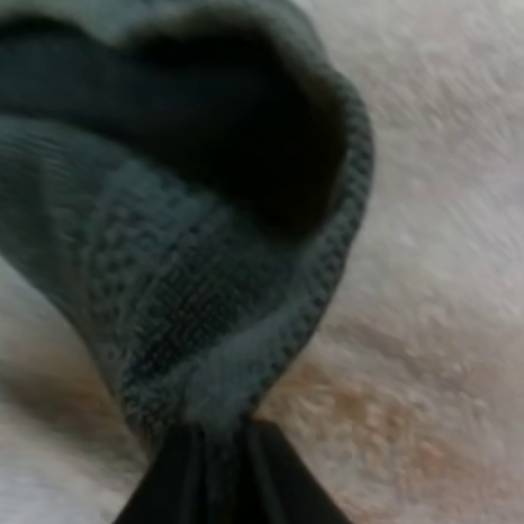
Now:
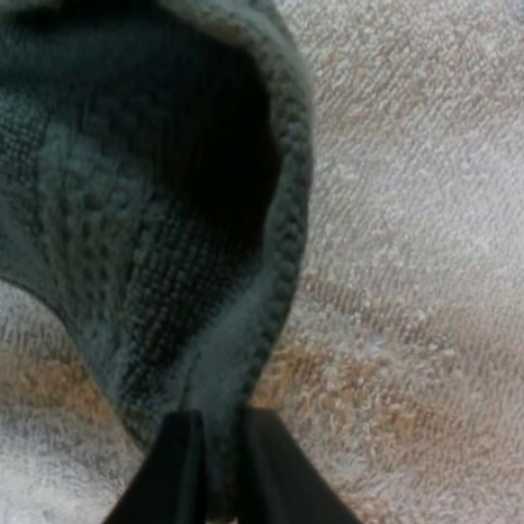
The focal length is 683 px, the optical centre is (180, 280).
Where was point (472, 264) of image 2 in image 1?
[506, 328]
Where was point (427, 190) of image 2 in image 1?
[473, 260]
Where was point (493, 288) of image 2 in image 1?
[522, 351]
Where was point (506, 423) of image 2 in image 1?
[522, 471]
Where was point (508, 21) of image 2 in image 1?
out of view
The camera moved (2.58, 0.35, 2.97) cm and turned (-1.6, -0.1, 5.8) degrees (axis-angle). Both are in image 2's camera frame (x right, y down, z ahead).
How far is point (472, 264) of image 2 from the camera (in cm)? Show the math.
Same point in image 1: (506, 328)
Lens distortion: small
With the camera's turn undone = (506, 328) rotated by (1.6, 0.1, -5.8) degrees = (509, 276)
Parallax in x = 509 - 472 = 37 px
Pixels from centre = 509 - 180 = 329 px
Depth = (focal length * move right - pixels from centre * move ahead) / parallax = (683 * 2.58 - 329 * 2.97) / 37 = (1762.14 - 977.13) / 37 = 785.01 / 37 = 21.2 cm
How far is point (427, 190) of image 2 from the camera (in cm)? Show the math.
Same point in image 1: (473, 260)
Lens distortion: small
With the camera's turn undone = (473, 260) rotated by (1.6, 0.1, -5.8) degrees = (470, 211)
Parallax in x = 470 - 427 = 43 px
Pixels from centre = 470 - 180 = 290 px
Depth = (focal length * move right - pixels from centre * move ahead) / parallax = (683 * 2.58 - 290 * 2.97) / 43 = (1762.14 - 861.3) / 43 = 900.84 / 43 = 20.9 cm
